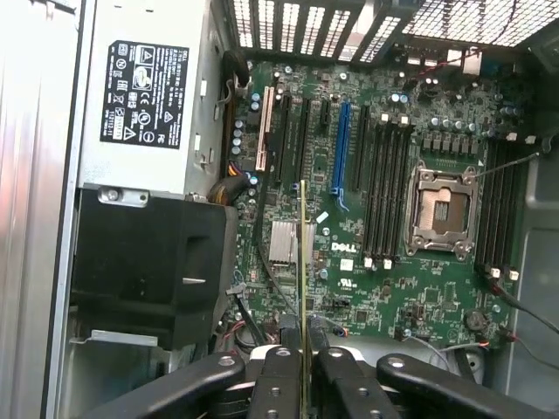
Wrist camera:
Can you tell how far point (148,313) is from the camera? 22.1 centimetres
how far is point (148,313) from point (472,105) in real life 37.6 centimetres
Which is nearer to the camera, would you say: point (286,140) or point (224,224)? point (224,224)
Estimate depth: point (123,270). 21.5 centimetres
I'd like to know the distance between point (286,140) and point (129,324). 23.0 centimetres
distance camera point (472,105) 37.0 centimetres
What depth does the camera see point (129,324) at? 22.5 centimetres
